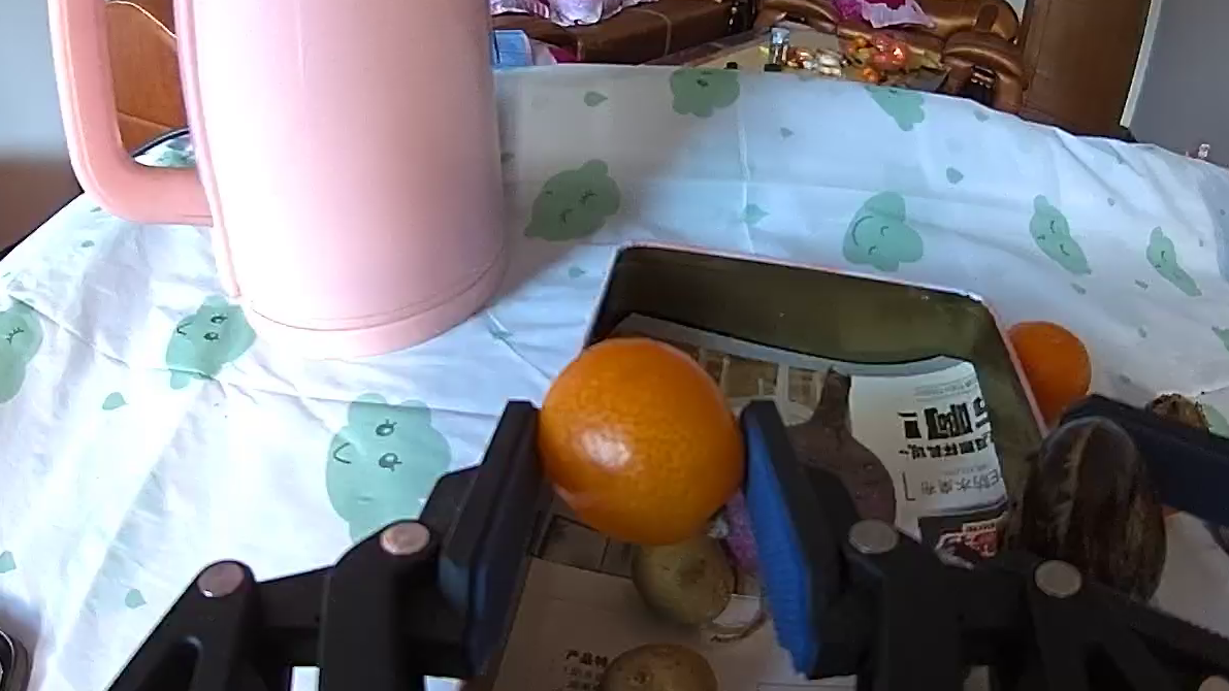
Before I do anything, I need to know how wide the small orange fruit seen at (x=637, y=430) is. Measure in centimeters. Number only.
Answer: 3.7
